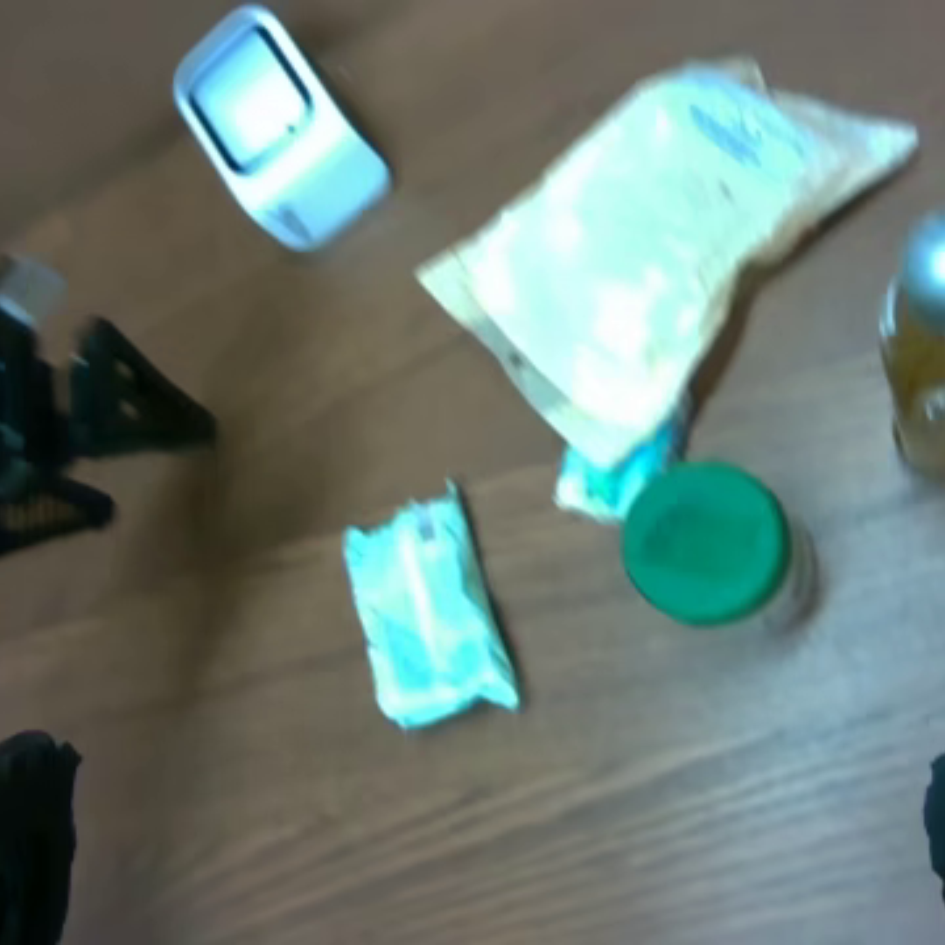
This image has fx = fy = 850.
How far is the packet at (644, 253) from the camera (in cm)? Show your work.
True span ≈ 21.7 cm
Endpoints: (511, 374), (815, 100)
Span in the image = √((815 − 511)² + (374 − 100)²) = 409 px
Depth = focal length × true span ÷ span in the image = 850 × 21.7 ÷ 409 = 45.1 cm
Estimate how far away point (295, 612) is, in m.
0.522
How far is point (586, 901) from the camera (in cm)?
40.3
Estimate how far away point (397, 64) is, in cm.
59.8
